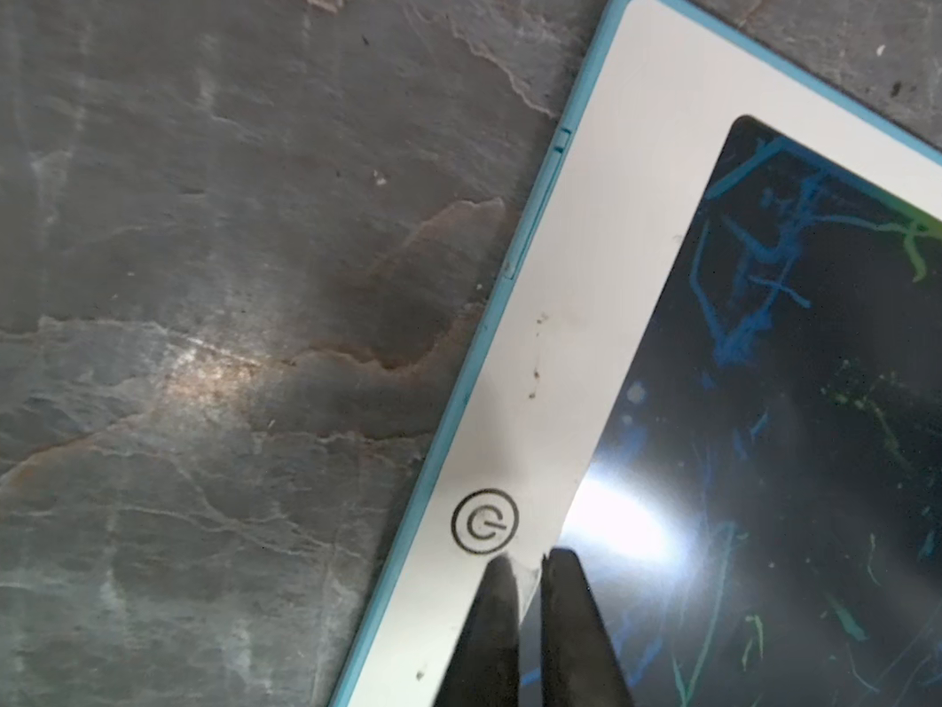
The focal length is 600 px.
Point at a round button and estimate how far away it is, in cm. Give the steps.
Position in the image: (489, 516)
Edges: (451, 522), (518, 522)
Span in the image = 518 − 451 = 67 px
Actual span ≈ 1.3 cm
Distance from the camera = focal length × actual span / span in the image = 600 × 1.3 / 67 = 11.6 cm
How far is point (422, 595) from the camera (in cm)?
11.4
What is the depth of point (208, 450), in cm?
10.6
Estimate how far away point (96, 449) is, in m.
0.103
